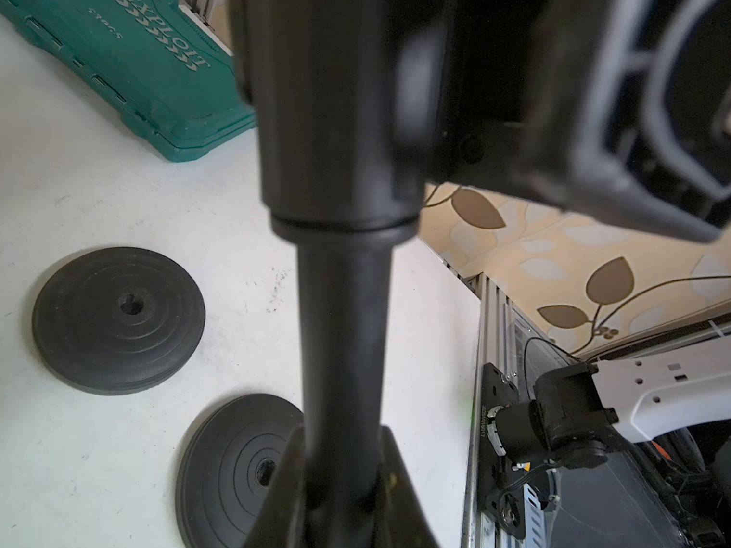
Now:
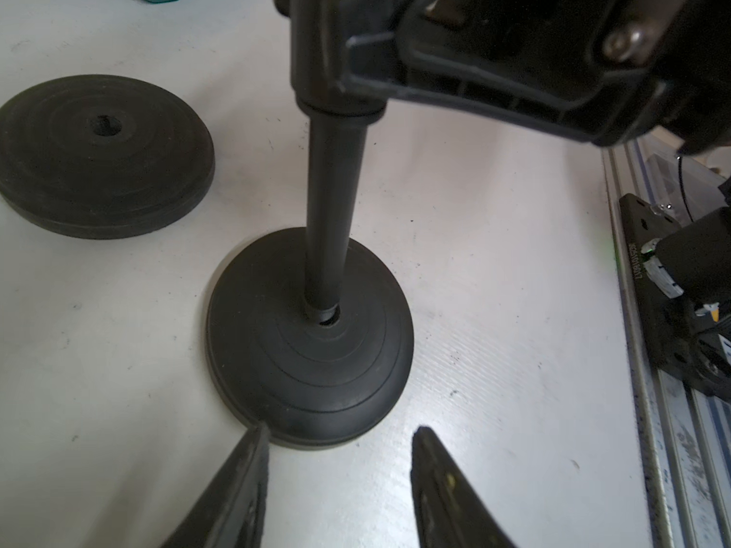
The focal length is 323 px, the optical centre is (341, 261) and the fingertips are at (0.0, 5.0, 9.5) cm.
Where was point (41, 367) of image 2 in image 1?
[53, 512]
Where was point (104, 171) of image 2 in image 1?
[126, 346]
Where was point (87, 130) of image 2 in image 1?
[118, 309]
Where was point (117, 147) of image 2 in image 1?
[139, 326]
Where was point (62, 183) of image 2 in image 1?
[95, 357]
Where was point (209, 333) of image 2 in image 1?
[182, 488]
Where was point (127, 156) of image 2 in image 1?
[145, 335]
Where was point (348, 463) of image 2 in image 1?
out of view
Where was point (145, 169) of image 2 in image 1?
[155, 344]
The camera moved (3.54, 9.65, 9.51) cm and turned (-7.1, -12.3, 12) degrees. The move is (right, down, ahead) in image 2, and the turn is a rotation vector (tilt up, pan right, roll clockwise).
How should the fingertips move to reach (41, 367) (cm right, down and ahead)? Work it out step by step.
In image 1: (53, 512)
Lens distortion: small
Without the rotation = (53, 512) rotated by (7.1, 12.3, -12) degrees = (216, 464)
Disparity in x = 216 - 41 = 175 px
Pixels from centre = 216 - 341 = -125 px
Depth = (focal length × move right - pixels from centre × move ahead) / disparity = (323 × 3.54 - (-125) × 9.51) / 175 = (1143.42 - (-1188.75)) / 175 = 2332.17 / 175 = 13.3 cm
Right of the camera ≈ -12.4 cm
Down from the camera ≈ 4.1 cm
Offset = (right, down, depth) - fingertips = (-12.4, 4.1, 13.3) - (0.0, 5.0, 9.5) = (-12.4, -0.9, 3.8) cm
Would closing now pinch that exact spot? no
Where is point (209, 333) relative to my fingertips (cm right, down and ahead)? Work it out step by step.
In image 1: (182, 488)
Lens distortion: small, but non-square pixels can throw off triangulation
Depth by eye ≈ 15.4 cm
Right of the camera ≈ -6.3 cm
Down from the camera ≈ 3.2 cm
Offset = (right, down, depth) - fingertips = (-6.3, 3.2, 15.4) - (0.0, 5.0, 9.5) = (-6.3, -1.8, 5.9) cm
Would closing now pinch that exact spot? no
